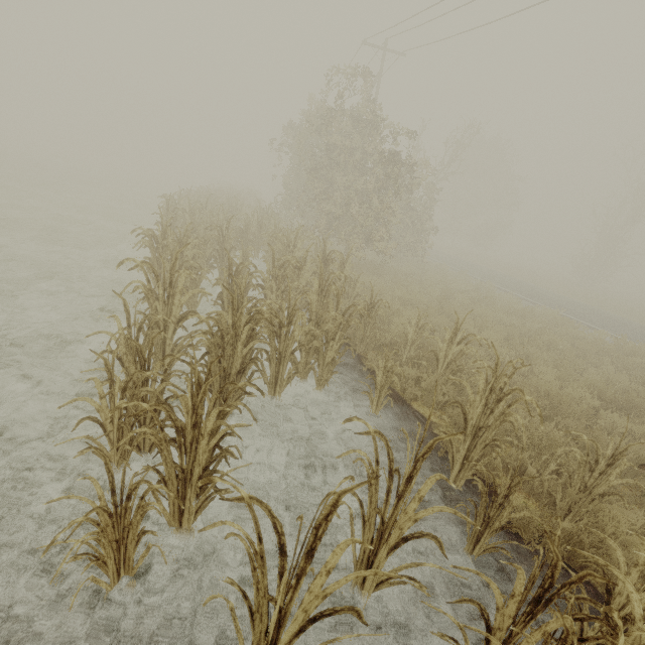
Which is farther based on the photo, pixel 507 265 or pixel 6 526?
pixel 507 265

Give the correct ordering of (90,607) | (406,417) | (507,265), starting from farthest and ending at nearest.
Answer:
(507,265)
(406,417)
(90,607)

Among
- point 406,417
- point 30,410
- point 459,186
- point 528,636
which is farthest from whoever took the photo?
point 459,186

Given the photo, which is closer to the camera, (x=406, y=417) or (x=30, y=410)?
(x=30, y=410)

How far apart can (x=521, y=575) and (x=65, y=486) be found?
3.90 metres

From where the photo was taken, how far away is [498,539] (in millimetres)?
3537

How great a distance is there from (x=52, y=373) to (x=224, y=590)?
3883mm

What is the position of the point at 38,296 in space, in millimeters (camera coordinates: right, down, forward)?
(-5770, -523, 6559)

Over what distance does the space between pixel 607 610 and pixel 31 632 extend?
350 centimetres

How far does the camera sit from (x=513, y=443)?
5082 mm

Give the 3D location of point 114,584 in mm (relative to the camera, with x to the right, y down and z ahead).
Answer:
(-1516, 1905, 2350)

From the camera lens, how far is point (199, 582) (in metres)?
2.67

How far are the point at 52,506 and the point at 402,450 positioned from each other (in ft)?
12.9

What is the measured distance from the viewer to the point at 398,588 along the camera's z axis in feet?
9.60

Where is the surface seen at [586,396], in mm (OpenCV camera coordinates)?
(5047, 1418, 6176)

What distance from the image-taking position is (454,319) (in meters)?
10.0

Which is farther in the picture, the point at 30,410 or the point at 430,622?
the point at 30,410

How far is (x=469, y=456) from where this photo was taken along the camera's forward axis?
12.8 ft

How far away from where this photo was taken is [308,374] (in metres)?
5.96

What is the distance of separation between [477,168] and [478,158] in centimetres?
176

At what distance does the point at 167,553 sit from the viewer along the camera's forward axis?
2814mm

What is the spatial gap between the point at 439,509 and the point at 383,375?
2.70 meters

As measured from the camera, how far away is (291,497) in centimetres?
357
